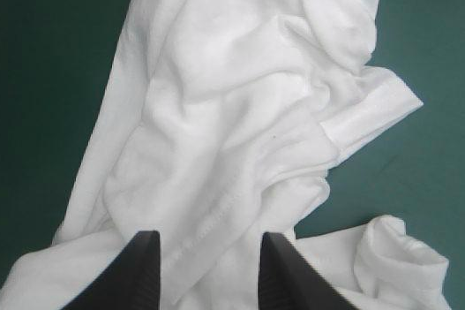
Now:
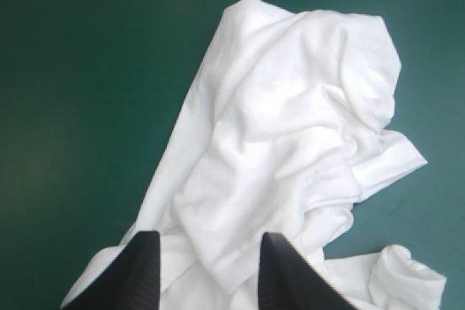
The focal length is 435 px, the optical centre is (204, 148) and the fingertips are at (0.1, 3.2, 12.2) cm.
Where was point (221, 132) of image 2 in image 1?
[155, 94]
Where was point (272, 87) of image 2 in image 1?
[213, 27]
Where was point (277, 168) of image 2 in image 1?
[226, 135]
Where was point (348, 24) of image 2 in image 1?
out of view
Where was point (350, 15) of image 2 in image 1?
out of view
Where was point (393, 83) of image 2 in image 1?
[373, 3]
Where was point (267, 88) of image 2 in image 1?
[207, 29]
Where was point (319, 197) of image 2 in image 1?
[282, 167]
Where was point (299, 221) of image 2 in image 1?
[255, 204]
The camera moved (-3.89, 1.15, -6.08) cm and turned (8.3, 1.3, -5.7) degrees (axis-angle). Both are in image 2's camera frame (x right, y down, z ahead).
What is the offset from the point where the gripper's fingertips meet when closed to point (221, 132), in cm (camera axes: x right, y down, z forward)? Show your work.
Match in image 1: (155, 94)
Lens distortion: small
Without the rotation = (155, 94) rotated by (-8.3, -1.3, 5.7) degrees = (148, 152)
Disparity in x = 148 − 221 = -73 px
Pixels from centre = 148 − 204 = -56 px
Depth = (focal length × move right − pixels from centre × move ahead) / disparity = (435 × (-3.89) − (-56) × (-6.08)) / (-73) = (-1692.15 − 340.48) / (-73) = -2032.63 / (-73) = 27.8 cm
Right of the camera = (x − centre x) × depth / focal length = (221 − 204) × 27.8 / 435 = 1.1 cm
Down from the camera = (y − centre y) × depth / focal length = (132 − 148) × 27.8 / 435 = -1.0 cm
Offset = (right, down, depth) − fingertips = (1.1, -1.0, 27.8) − (0.1, 3.2, 12.2) = (1.0, -4.2, 15.6) cm
Is that point where the fingertips would close? no
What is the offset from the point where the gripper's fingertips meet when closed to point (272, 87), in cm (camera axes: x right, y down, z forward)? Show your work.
Match in image 1: (213, 27)
Lens distortion: small
Without the rotation = (213, 27) rotated by (-8.3, -1.3, 5.7) degrees = (212, 94)
Disparity in x = 212 − 272 = -60 px
Pixels from centre = 212 − 204 = 8 px
Depth = (focal length × move right − pixels from centre × move ahead) / disparity = (435 × (-3.89) − 8 × (-6.08)) / (-60) = (-1692.15 − (-48.64)) / (-60) = -1643.51 / (-60) = 27.4 cm
Right of the camera = (x − centre x) × depth / focal length = (272 − 204) × 27.4 / 435 = 4.3 cm
Down from the camera = (y − centre y) × depth / focal length = (87 − 148) × 27.4 / 435 = -3.8 cm
Offset = (right, down, depth) − fingertips = (4.3, -3.8, 27.4) − (0.1, 3.2, 12.2) = (4.2, -7.0, 15.2) cm
Is that point where the fingertips would close? no
